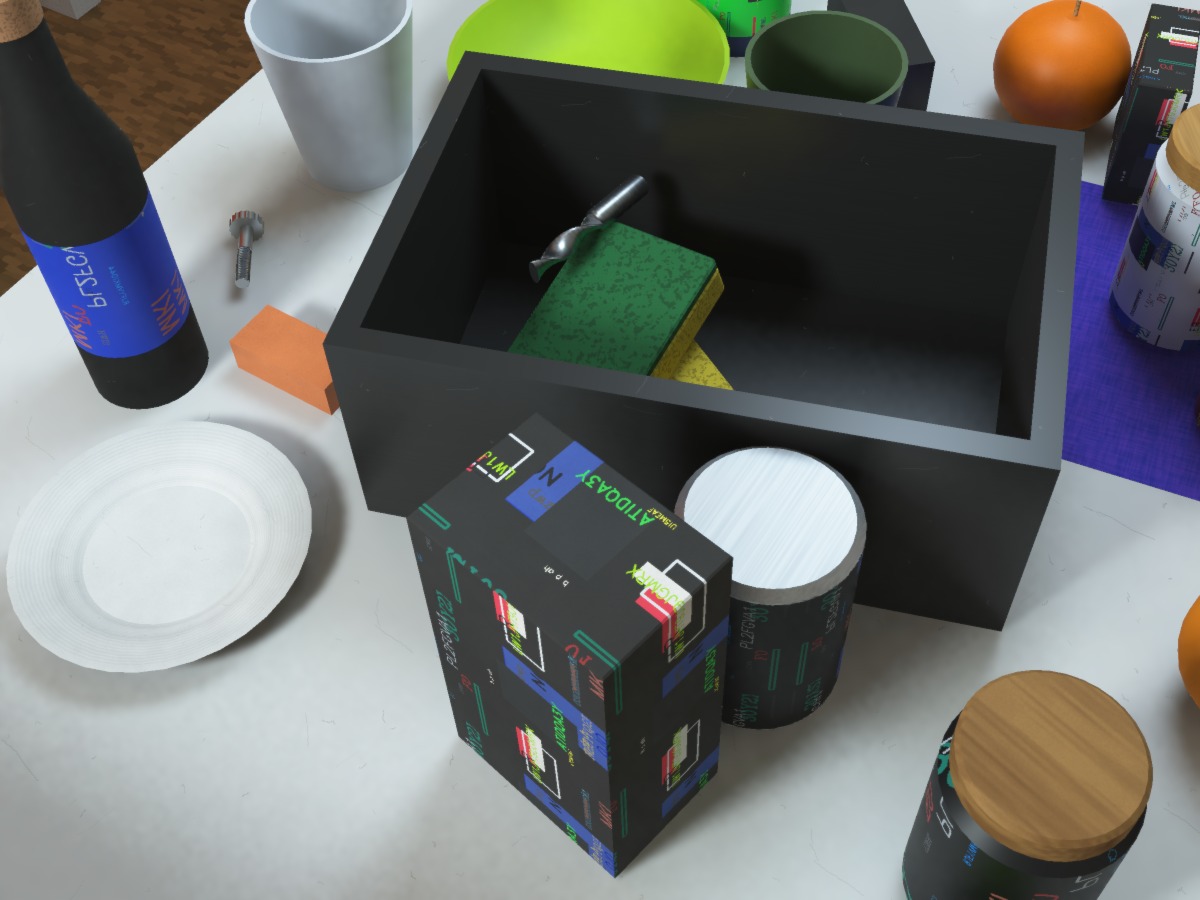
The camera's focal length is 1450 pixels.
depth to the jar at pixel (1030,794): 474 millimetres
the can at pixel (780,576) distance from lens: 538 millimetres
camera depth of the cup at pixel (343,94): 769 millimetres
